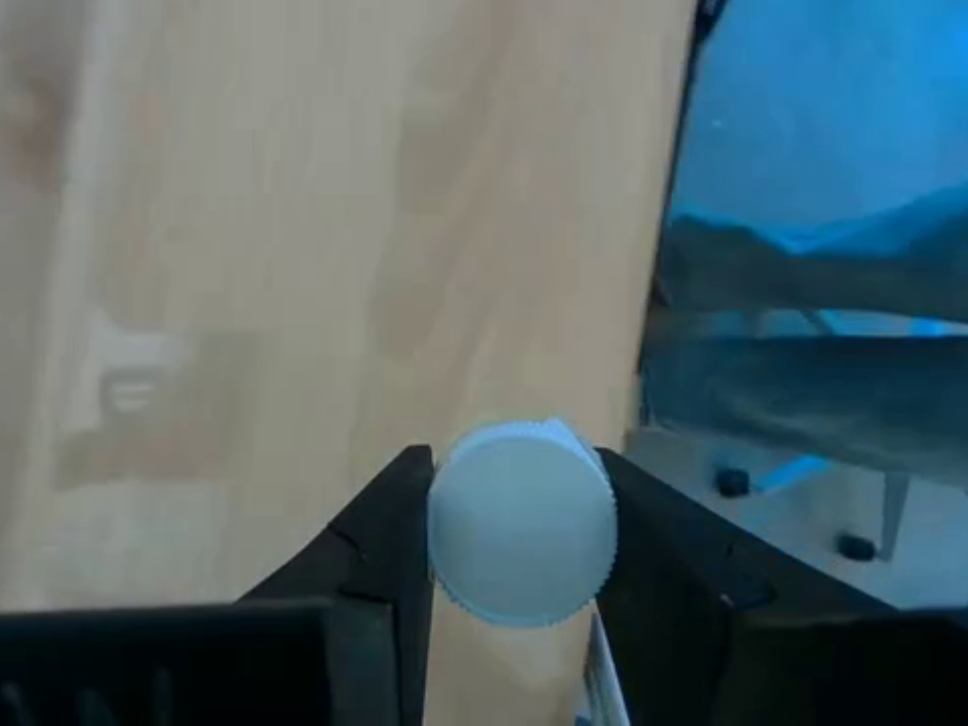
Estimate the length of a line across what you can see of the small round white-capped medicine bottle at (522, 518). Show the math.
True size ≈ 2.7 cm
Edge pixels: (522, 422), (522, 626)
Apparent size = 626 − 422 = 204 px
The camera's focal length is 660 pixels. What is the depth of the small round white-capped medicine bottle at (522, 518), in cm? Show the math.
Depth = focal length × true size ÷ apparent size = 660 × 2.7 ÷ 204 = 8.7 cm
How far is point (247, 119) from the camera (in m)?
0.20
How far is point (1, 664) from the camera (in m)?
0.04
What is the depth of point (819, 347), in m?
0.91
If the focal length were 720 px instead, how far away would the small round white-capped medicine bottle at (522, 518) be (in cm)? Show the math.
Depth = focal length × true size ÷ apparent size = 720 × 2.7 ÷ 204 = 9.5 cm
